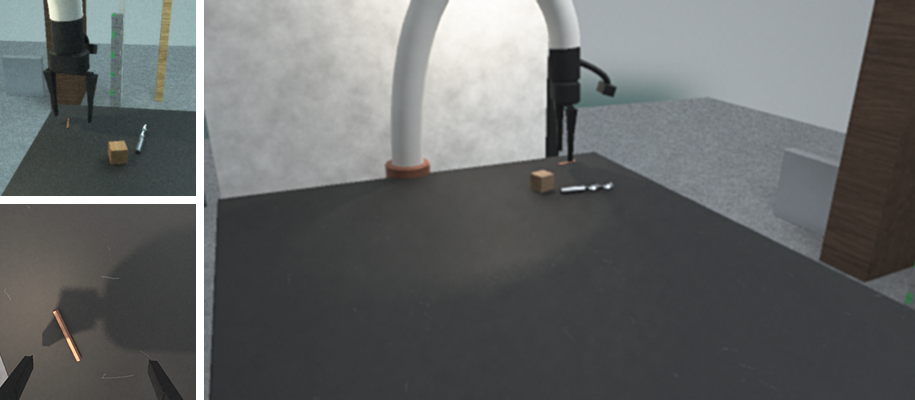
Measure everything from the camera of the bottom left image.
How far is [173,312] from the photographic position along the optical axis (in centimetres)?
16.3

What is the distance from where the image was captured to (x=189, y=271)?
0.155 m

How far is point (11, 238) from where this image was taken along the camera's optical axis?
146 mm

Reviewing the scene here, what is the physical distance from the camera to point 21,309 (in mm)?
161

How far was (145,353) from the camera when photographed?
0.566 feet

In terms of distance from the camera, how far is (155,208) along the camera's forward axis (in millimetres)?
143

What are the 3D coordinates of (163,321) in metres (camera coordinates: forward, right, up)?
(0.165, 0.050, -0.015)

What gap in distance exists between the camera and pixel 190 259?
153mm

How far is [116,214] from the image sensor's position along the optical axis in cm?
14.4

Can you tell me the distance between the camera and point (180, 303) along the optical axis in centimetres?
16.2
